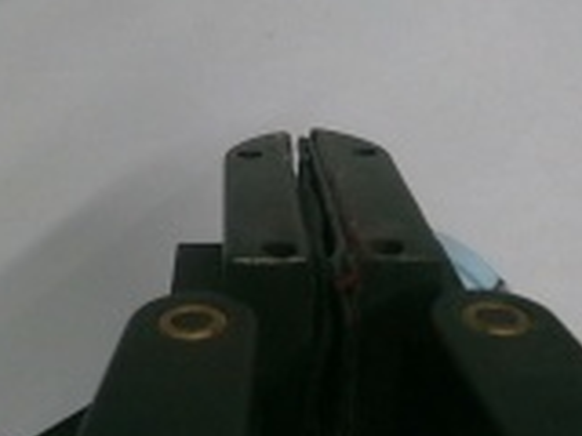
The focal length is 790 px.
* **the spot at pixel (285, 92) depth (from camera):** 138 millimetres
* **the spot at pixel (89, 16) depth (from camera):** 134 millimetres
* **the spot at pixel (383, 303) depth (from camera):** 84 millimetres
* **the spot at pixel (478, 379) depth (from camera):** 70 millimetres
